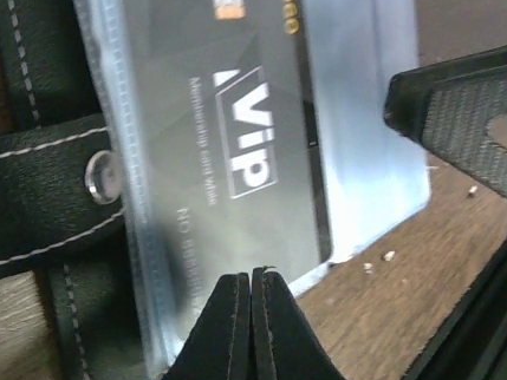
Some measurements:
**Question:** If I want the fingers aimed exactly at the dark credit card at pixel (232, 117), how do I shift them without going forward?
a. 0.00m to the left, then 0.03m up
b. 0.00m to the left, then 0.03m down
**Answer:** a

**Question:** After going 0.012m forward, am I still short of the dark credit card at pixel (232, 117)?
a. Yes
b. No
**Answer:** a

